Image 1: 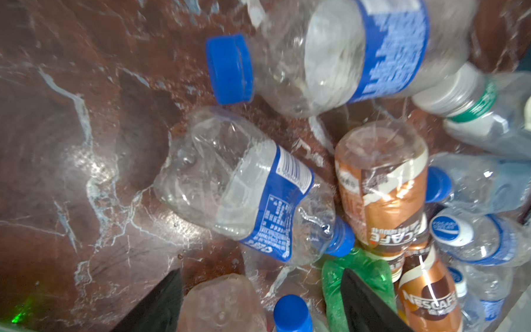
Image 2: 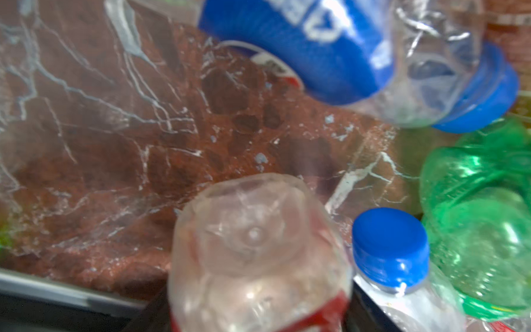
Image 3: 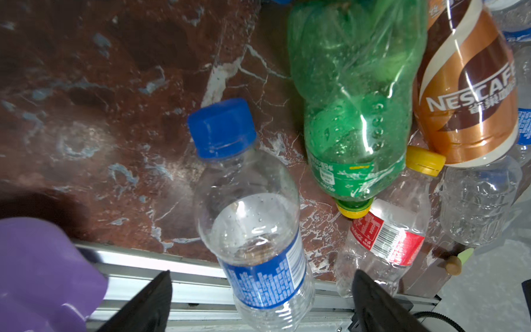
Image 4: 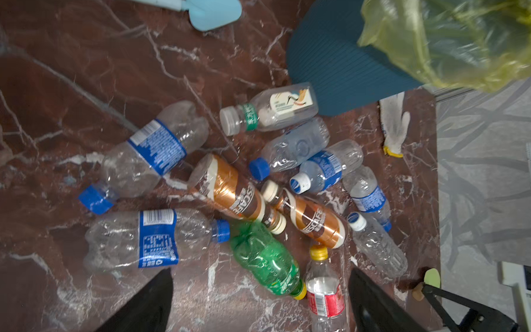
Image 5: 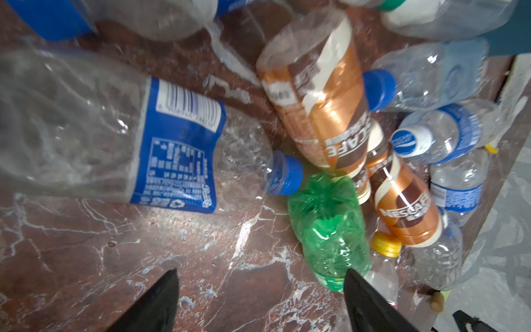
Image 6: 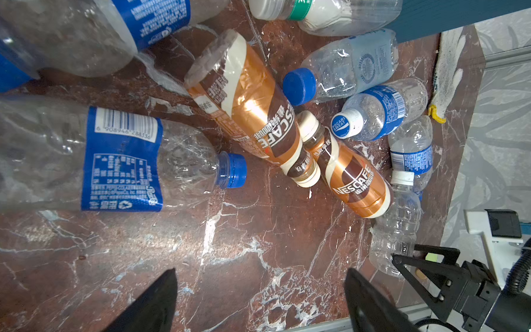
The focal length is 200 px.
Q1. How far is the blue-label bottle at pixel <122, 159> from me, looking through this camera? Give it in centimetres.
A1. 11.5cm

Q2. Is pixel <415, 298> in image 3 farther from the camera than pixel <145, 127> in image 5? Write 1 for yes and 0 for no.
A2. 1

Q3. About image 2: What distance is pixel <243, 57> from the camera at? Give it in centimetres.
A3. 7.8cm

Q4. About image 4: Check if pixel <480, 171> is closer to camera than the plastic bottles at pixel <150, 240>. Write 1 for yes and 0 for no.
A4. 0

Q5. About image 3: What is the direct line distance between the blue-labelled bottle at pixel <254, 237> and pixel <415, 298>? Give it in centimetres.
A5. 56.3cm

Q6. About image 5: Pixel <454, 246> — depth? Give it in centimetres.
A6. 29.6cm

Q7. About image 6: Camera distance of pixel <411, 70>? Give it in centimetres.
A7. 38.5cm

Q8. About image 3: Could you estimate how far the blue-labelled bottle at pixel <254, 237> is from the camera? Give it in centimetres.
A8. 9.8cm

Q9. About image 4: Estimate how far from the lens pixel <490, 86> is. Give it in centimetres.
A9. 22.4cm

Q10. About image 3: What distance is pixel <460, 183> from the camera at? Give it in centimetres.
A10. 25.4cm

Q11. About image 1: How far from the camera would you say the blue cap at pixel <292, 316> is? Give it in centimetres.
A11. 15.9cm

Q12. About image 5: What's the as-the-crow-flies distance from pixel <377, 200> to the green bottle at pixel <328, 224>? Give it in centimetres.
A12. 10.8cm

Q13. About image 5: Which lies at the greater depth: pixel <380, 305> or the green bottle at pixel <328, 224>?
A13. the green bottle at pixel <328, 224>

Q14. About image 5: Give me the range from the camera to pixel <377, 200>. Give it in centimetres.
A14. 22.0cm

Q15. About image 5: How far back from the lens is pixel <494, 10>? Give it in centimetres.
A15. 17.5cm

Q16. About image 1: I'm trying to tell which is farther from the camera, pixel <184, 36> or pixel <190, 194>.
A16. pixel <184, 36>

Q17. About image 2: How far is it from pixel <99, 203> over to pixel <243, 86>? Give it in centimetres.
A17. 7.9cm

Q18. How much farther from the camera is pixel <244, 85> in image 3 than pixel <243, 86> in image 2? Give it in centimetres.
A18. 4.1cm

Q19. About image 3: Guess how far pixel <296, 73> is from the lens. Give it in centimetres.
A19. 9.6cm

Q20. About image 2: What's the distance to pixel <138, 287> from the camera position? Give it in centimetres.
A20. 10.7cm

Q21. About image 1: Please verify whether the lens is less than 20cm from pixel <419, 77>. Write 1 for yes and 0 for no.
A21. 1

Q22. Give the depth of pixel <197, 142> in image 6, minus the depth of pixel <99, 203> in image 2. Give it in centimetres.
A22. 7.3cm

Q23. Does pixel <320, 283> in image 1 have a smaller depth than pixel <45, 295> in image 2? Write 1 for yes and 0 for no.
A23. 0

